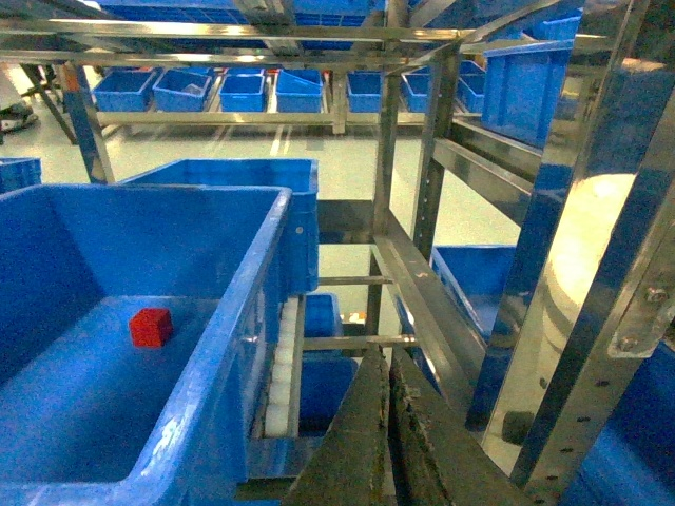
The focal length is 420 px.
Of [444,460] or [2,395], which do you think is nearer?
[444,460]

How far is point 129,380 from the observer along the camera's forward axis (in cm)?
46.2

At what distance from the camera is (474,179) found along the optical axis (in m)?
0.679

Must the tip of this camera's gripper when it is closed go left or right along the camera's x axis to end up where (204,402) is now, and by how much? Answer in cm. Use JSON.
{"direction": "left", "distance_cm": 7.6}

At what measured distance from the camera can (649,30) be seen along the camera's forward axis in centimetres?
19.0

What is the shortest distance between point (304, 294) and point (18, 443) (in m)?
0.387

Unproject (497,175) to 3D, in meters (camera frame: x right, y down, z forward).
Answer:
(0.207, -0.120, 0.579)

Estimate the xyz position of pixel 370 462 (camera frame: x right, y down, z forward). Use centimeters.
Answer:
(0.4, 3.1, 6.5)

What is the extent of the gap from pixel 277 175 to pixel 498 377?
0.765m

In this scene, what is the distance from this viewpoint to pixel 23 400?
0.430 meters

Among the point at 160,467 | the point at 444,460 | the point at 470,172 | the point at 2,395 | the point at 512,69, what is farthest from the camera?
the point at 512,69

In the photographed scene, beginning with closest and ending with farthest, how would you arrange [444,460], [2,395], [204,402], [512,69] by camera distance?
[444,460] < [204,402] < [2,395] < [512,69]

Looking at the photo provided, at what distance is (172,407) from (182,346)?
0.350m

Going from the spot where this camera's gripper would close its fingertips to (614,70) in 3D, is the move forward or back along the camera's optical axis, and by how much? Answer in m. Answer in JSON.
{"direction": "forward", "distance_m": 0.099}

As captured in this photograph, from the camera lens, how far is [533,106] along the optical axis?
2.601 feet

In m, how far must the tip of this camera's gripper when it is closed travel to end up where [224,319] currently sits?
0.181

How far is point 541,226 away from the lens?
10.11 inches

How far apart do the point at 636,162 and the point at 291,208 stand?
44.5 cm

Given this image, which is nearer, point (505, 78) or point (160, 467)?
point (160, 467)

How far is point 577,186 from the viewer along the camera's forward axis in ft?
0.752

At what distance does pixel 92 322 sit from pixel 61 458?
0.228 m

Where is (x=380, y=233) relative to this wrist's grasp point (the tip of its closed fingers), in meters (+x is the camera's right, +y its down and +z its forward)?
(0.073, -0.093, 0.924)

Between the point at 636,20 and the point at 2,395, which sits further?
the point at 2,395

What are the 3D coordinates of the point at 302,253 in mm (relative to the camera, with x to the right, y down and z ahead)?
(-67, -14, 638)

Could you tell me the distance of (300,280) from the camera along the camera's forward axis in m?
0.655

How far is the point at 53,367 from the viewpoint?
47.7 cm

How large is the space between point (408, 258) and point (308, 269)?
9.75 inches
